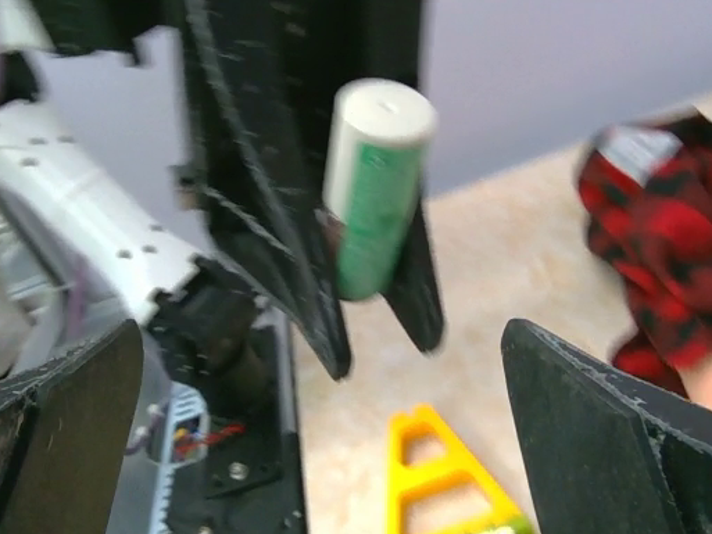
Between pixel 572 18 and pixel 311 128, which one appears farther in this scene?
pixel 572 18

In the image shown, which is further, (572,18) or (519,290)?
(572,18)

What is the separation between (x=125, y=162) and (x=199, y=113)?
0.614 m

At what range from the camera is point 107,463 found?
4.80 inches

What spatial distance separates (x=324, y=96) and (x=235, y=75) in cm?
4.2

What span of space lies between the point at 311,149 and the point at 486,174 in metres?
0.654

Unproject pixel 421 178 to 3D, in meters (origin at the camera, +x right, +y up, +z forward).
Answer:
(0.017, 0.023, 0.154)

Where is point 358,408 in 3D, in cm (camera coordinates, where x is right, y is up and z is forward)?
(0.2, -12.3, 52.6)

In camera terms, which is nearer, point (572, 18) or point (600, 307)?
point (600, 307)

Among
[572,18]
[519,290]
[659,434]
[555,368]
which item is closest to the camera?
[659,434]

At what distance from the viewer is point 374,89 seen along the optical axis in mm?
148

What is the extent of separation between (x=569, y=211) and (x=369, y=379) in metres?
0.287

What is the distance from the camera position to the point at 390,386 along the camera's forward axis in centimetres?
53.3

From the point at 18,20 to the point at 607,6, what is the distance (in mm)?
664

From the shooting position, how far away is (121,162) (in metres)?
0.744

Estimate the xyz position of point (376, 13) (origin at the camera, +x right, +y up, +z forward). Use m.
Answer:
(0.006, 0.075, 0.175)

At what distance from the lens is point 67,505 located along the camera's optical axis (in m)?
0.104

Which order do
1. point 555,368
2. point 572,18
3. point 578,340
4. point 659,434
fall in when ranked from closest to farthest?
point 659,434 < point 555,368 < point 578,340 < point 572,18

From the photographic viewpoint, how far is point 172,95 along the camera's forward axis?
2.322 feet

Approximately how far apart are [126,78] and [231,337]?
0.381 metres

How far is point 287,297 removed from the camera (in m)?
0.192

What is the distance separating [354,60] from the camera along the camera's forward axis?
189 mm

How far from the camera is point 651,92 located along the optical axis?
2.607 feet
